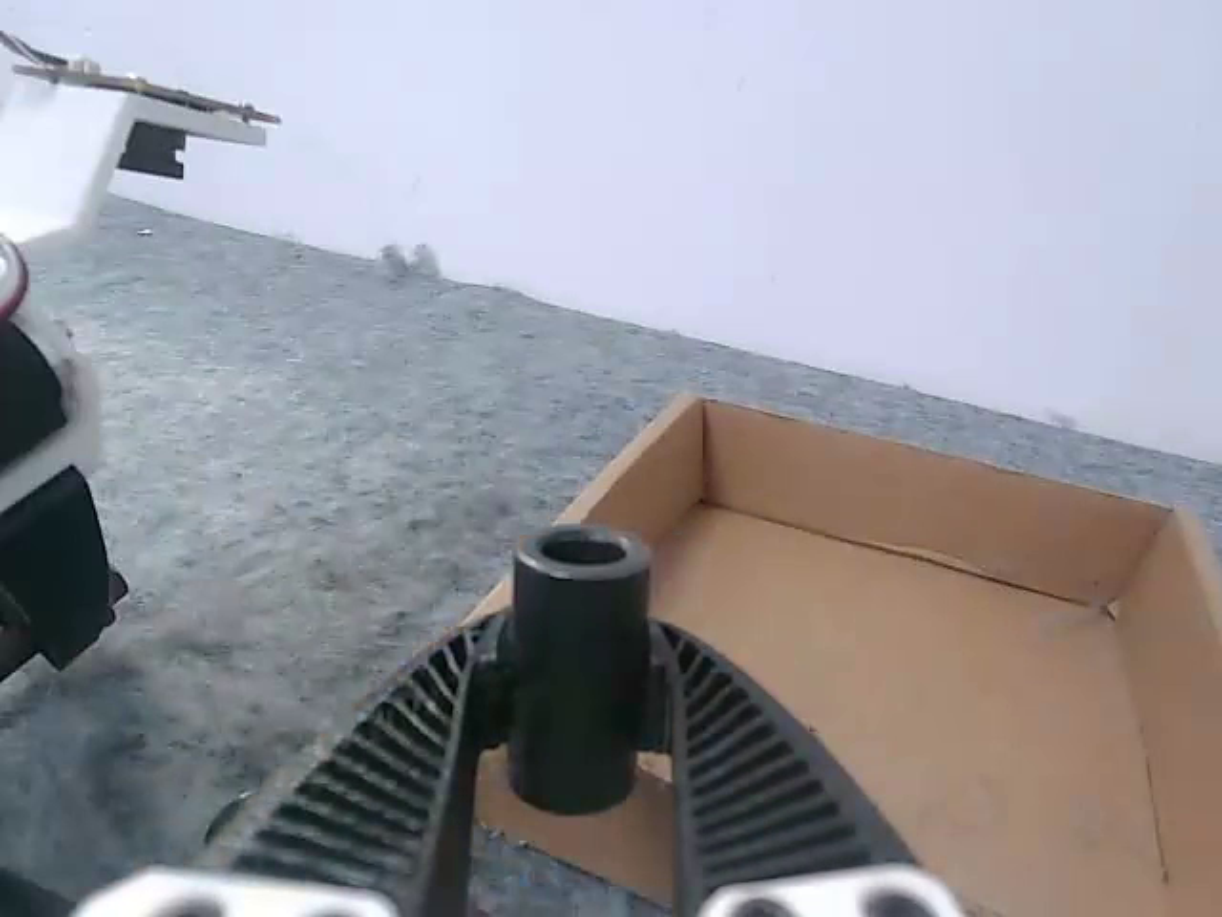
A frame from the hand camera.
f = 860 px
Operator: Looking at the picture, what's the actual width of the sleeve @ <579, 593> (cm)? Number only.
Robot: 1.9
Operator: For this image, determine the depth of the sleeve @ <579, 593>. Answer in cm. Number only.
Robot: 11.1
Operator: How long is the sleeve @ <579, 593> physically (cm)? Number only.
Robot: 4.1
